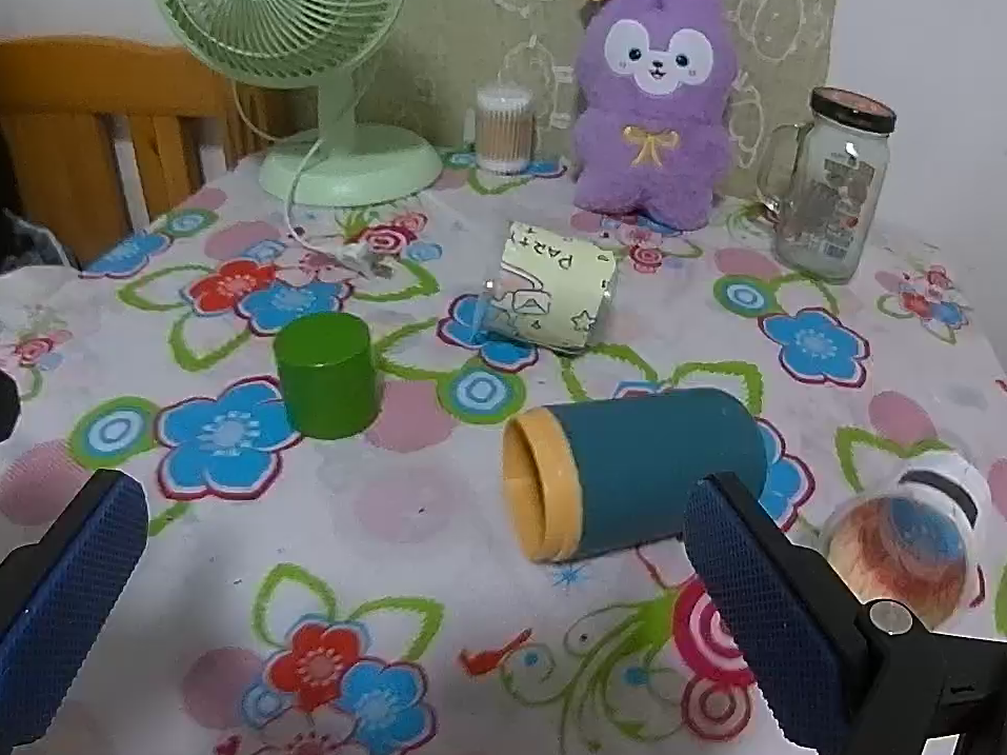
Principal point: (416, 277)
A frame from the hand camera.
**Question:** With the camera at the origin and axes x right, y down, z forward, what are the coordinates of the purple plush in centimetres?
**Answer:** (19.6, -18.6, 47.9)

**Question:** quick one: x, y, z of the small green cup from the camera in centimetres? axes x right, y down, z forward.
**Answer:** (-4.2, 4.3, 30.9)

